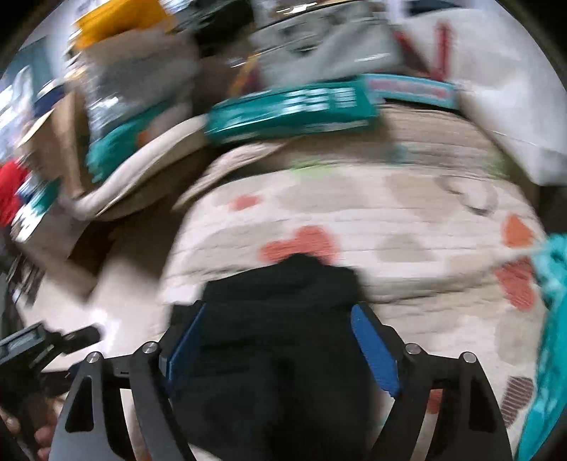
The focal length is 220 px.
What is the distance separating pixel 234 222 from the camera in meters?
0.31

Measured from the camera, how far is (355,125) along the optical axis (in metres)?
0.31

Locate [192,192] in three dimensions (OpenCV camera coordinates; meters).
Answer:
(-0.168, -0.100, 0.385)

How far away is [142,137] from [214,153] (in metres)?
0.22

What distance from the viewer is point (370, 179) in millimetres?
311

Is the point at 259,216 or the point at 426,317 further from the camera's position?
the point at 259,216

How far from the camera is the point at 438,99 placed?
0.28m

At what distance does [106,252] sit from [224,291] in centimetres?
109.9

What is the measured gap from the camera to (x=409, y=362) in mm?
64

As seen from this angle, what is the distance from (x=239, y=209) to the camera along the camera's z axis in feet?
1.06

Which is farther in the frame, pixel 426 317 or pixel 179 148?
pixel 179 148

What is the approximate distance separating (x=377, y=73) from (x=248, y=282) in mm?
489

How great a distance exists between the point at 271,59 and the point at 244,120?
0.32 m

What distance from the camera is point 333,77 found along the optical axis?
0.40 meters

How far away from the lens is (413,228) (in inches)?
9.64

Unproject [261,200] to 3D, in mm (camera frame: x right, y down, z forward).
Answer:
(-29, -67, 325)
